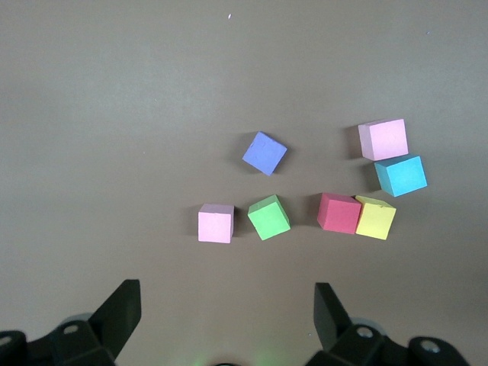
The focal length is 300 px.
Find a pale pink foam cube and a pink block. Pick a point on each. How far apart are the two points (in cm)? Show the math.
Pale pink foam cube: pixel (216, 217), depth ≈ 56.1 cm
Pink block: pixel (383, 137), depth ≈ 51.5 cm
Difference across the image ≈ 33.1 cm
Depth difference = 56.1 − 51.5 = 4.6 cm
Distance = √(difference across the image² + depth difference²) = √(33.1² + 4.6²) = 33.4 cm
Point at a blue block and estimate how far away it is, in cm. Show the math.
Position in the image: (400, 174)
Edge pixels: (396, 157), (406, 193)
Apparent size = √((406 − 396)² + (193 − 157)²) = 37 px
Physical size ≈ 6.8 cm
Distance from the camera = focal length × physical size / apparent size = 300 × 6.8 / 37 = 55.1 cm
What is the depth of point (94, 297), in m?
0.68
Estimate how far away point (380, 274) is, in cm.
63.1
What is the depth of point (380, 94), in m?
0.56
